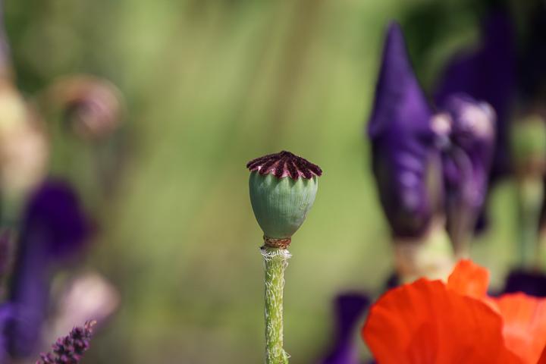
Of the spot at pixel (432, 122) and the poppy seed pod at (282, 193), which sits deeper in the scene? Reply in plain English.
In terms of distance to the camera, between the spot at pixel (432, 122) and the poppy seed pod at (282, 193) the larger belongs to the spot at pixel (432, 122).

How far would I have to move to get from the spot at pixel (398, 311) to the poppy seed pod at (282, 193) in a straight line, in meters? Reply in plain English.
The segment joining the spot at pixel (398, 311) and the poppy seed pod at (282, 193) has a length of 0.065 m.

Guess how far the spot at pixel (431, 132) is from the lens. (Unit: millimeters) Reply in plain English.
The spot at pixel (431, 132) has a depth from the camera of 582 mm.

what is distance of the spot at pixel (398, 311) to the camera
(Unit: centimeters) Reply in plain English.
The spot at pixel (398, 311) sits 43.3 cm from the camera.

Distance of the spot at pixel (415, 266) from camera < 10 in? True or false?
False.

